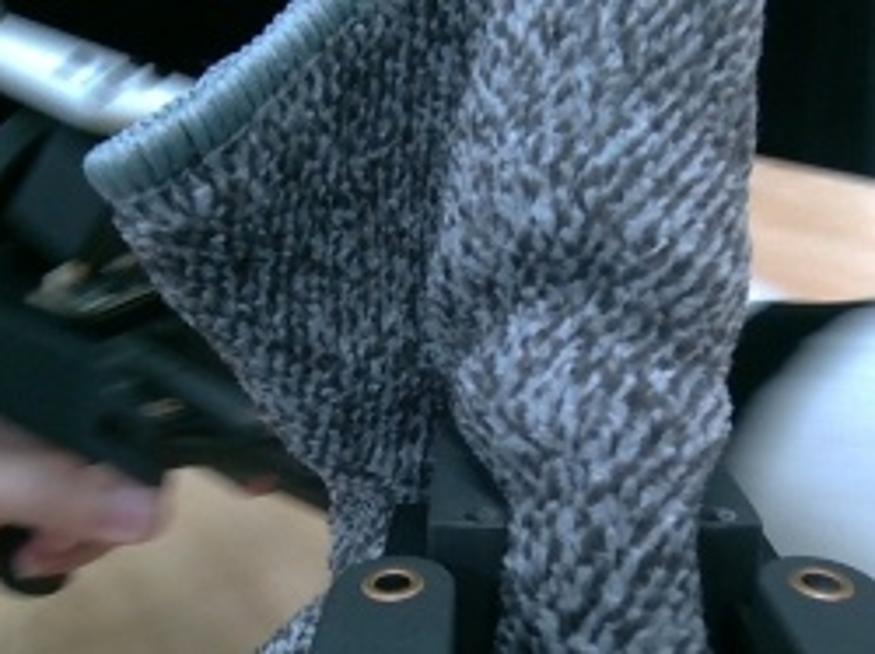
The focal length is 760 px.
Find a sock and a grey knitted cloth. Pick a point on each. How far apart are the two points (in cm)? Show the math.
Sock: pixel (589, 267), depth ≈ 7.3 cm
Grey knitted cloth: pixel (519, 113), depth ≈ 7.3 cm
Offset in the image plane ≈ 1.6 cm
Depth offset = 7.3 - 7.3 = 0.0 cm
Total distance = √(offset in the image plane² + depth offset²) = √(1.6² + 0.0²) = 1.6 cm
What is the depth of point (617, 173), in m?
0.071
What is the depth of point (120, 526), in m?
0.199
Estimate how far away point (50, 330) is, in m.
0.186
